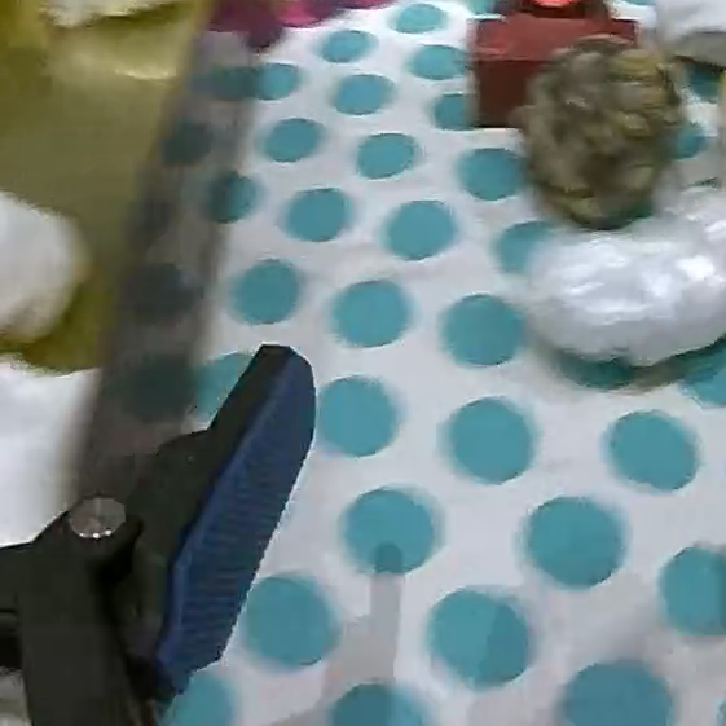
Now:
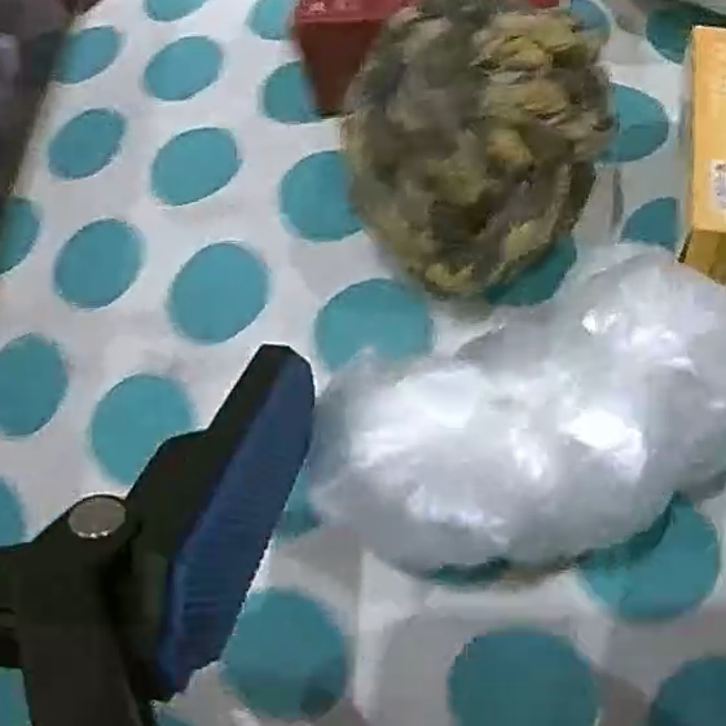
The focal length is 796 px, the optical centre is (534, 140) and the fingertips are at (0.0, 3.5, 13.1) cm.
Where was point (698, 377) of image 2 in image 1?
out of view
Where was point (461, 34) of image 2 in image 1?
[605, 59]
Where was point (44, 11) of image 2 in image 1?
[230, 50]
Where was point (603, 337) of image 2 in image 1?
[698, 222]
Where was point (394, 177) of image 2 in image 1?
[564, 138]
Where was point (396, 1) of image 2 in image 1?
[543, 48]
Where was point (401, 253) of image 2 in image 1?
[558, 194]
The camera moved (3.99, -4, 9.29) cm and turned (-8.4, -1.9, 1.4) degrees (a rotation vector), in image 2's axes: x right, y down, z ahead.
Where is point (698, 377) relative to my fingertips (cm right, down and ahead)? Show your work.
Match in image 1: out of view, so can't triangulate
Depth by eye ≈ 11.2 cm
Right of the camera ≈ 2.4 cm
Down from the camera ≈ 3.5 cm
Offset = (right, down, depth) - fingertips = (2.4, 3.5, 11.2) - (0.0, 3.5, 13.1) = (2.4, 0.0, -1.9) cm
Between the fingers? maybe
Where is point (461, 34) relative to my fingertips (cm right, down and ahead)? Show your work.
Match in image 1: (605, 59)
Lens distortion: small
Corrected for the turn = (605, 59) rotated by (8.4, 1.9, -1.4) degrees = (630, -64)
Parallax in x = 630 - 461 = 169 px
Pixels from centre = 630 - 534 = 96 px
Depth = (focal length · move right - pixels from centre · move ahead) / parallax = (796 · 3.99 - 96 · 9.29) / 169 = (3176.04 - 891.84) / 169 = 2284.2 / 169 = 13.5 cm
Right of the camera = (x - centre x) · depth / focal length = (461 - 534) · 13.5 / 796 = -1.2 cm
Down from the camera = (y - centre y) · depth / focal length = (34 - 140) · 13.5 / 796 = -1.8 cm
Offset = (right, down, depth) - fingertips = (-1.2, -1.8, 13.5) - (0.0, 3.5, 13.1) = (-1.2, -5.3, 0.4) cm
Between the fingers? no
